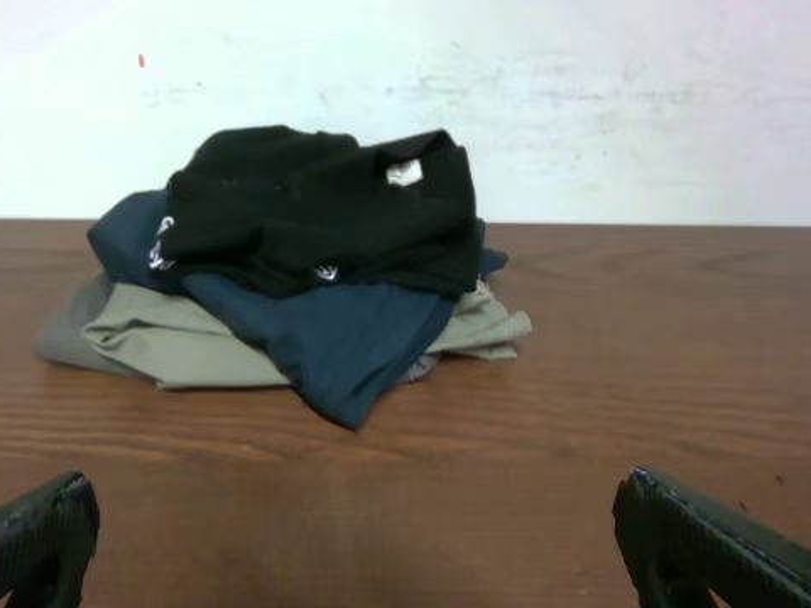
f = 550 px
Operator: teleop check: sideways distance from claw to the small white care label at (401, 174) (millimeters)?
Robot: 32 mm right, approximately.
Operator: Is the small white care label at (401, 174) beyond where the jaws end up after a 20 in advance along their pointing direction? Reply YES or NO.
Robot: NO
